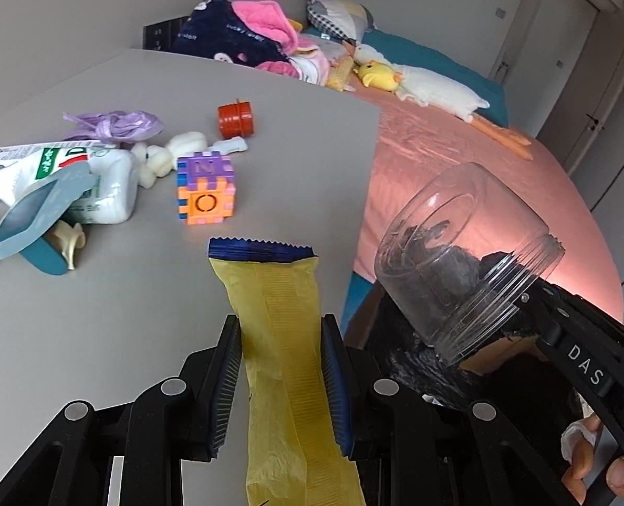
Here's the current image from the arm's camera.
Taking 5 cm as the threshold, is the yellow wrapper near (291, 382) beyond it from the camera? (Y/N)

Y

Is the separation between the table near (81, 319) and the camera under 7 cm? (Y/N)

N

Measure how much further back the orange cap near (236, 117) is relative to the spot at (225, 464). Roughly is fine.

Something like 15 cm.

Which has the larger distance to the camera, the spot at (554, 167) or the toy cube near (205, 188)?

I think the spot at (554, 167).

